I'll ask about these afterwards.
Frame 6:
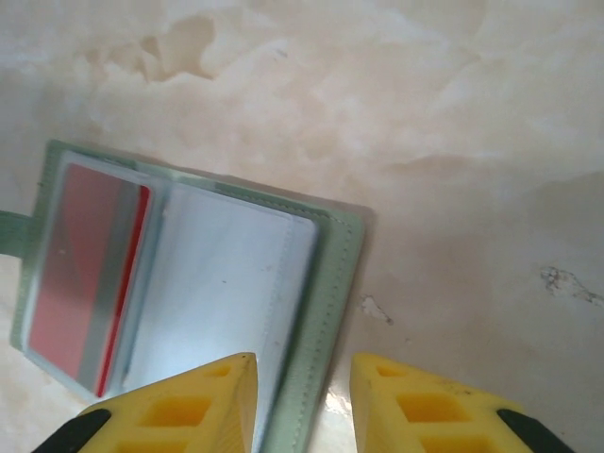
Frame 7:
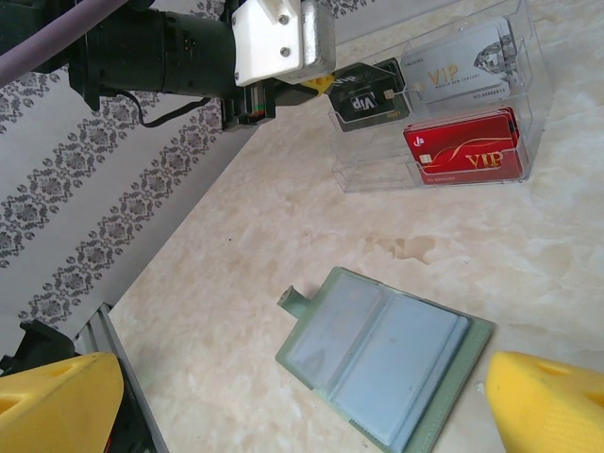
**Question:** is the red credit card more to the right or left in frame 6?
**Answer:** Left.

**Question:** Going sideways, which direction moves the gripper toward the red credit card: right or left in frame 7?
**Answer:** Right.

